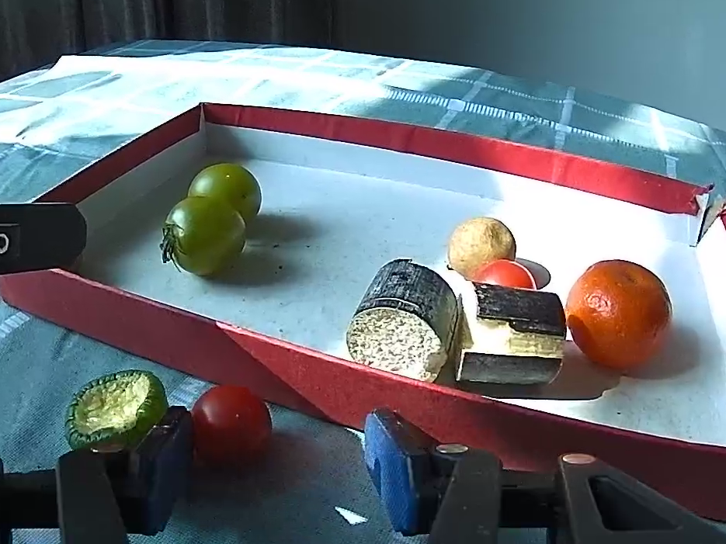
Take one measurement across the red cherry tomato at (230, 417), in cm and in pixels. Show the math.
True size ≈ 2.5 cm
Edges: (228, 385), (235, 467)
Apparent size = √((235 - 228)² + (467 - 385)²) = 82 px
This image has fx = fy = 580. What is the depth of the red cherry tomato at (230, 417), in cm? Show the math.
Depth = focal length · true size / apparent size = 580 · 2.5 / 82 = 17.7 cm
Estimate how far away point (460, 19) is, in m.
1.069
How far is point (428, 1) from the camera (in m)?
1.099
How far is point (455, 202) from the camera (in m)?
0.301
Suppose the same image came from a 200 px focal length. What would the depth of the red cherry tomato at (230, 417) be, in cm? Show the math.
Depth = focal length · true size / apparent size = 200 · 2.5 / 82 = 6.1 cm
